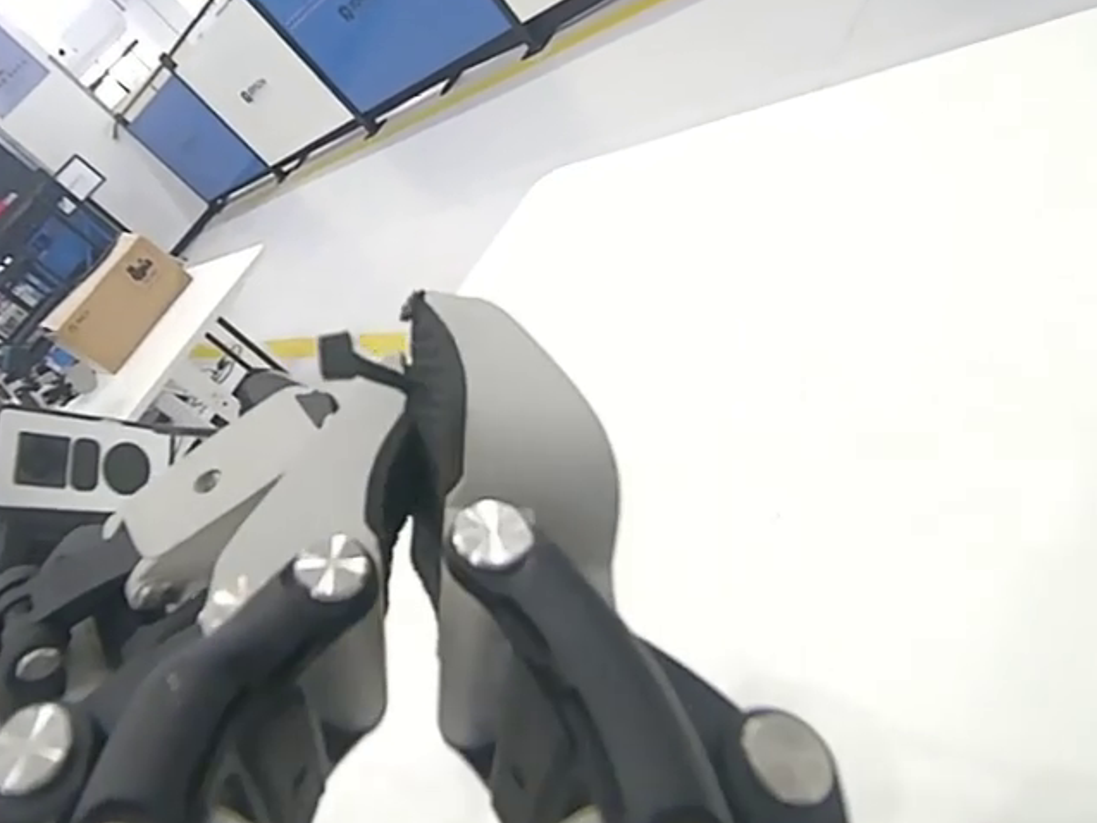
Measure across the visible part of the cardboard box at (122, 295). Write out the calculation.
Real size ≈ 31.1 cm
Edge pixels: (75, 354), (160, 248)
Size in pixels = √((160 - 75)² + (354 - 248)²) = 136 px
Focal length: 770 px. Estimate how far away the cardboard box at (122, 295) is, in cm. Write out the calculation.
Depth = focal length · real size / size in pixels = 770 · 31.1 / 136 = 176.1 cm
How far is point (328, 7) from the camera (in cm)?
353.0
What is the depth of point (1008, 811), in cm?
21.9
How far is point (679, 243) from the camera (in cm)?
50.5
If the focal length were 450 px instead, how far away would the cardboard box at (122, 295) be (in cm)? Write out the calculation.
Depth = focal length · real size / size in pixels = 450 · 31.1 / 136 = 102.9 cm
